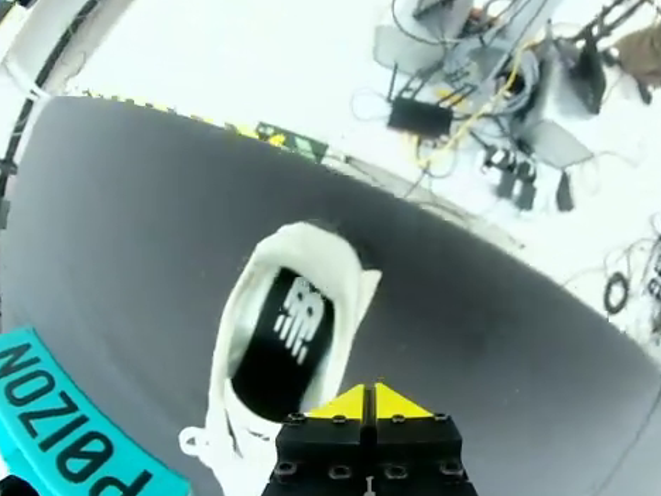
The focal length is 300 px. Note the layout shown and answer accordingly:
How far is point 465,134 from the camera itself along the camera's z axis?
0.849m

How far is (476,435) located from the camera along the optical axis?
0.233 meters

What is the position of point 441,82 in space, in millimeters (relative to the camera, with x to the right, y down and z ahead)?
(347, -565, 843)

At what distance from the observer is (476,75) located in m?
0.802

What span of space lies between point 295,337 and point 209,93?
1238 millimetres

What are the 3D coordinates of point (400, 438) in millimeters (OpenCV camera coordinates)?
(17, 51, 67)

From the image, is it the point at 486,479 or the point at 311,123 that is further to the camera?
the point at 311,123

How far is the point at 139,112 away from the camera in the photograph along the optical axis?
0.278 m

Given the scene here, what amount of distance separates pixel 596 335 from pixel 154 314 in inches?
18.86

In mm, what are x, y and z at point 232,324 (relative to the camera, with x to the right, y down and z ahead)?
(-61, 45, 172)

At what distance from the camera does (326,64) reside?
102.0cm

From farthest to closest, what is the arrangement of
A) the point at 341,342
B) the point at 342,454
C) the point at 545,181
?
the point at 545,181 → the point at 341,342 → the point at 342,454

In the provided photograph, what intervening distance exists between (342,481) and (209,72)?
1436 millimetres

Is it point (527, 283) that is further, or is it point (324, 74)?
point (324, 74)

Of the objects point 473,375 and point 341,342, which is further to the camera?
point 473,375

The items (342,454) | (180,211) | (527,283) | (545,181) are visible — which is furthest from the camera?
(545,181)

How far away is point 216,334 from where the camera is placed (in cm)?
25.9

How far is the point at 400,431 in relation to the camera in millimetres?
71

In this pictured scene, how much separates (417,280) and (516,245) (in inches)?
35.49

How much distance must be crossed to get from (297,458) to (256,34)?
146.4cm

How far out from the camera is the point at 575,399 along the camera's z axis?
0.221 meters

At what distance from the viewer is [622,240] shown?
0.873 m

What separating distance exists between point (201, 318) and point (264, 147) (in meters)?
0.168
